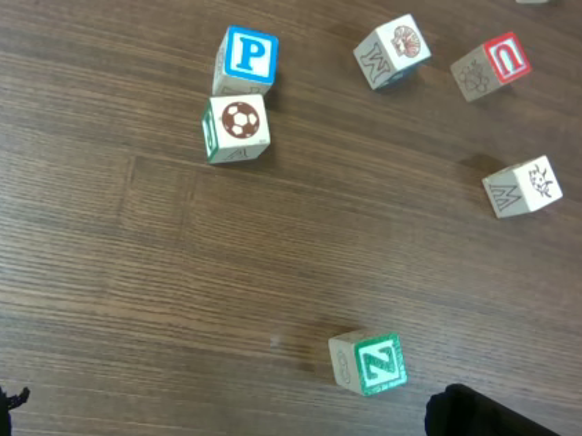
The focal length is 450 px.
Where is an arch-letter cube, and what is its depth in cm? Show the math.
Location: (246, 62)
Endpoints: (242, 93), (249, 31)
Size in the image = √((249 − 242)² + (93 − 31)²) = 62 px
Real size ≈ 3.4 cm
Depth = focal length × real size ÷ size in the image = 450 × 3.4 ÷ 62 = 24.7 cm
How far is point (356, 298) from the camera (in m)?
0.28
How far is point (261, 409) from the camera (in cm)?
26.3
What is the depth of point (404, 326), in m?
0.29
